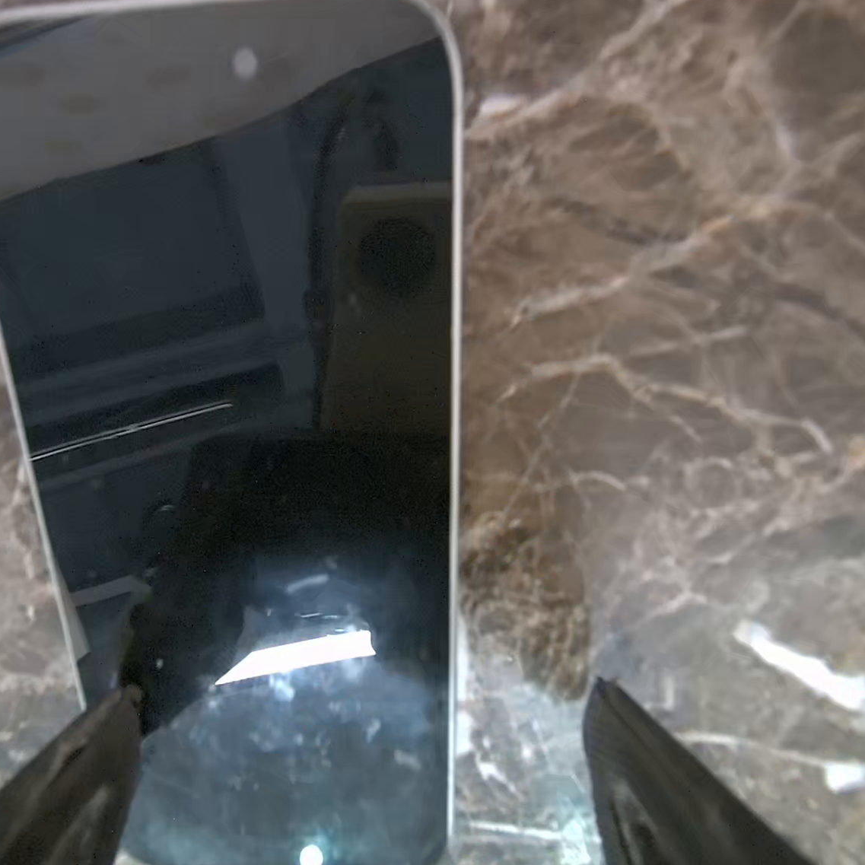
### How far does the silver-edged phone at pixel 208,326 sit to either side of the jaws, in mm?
24 millimeters left.

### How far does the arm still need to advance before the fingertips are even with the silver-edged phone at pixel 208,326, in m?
0.019 meters.

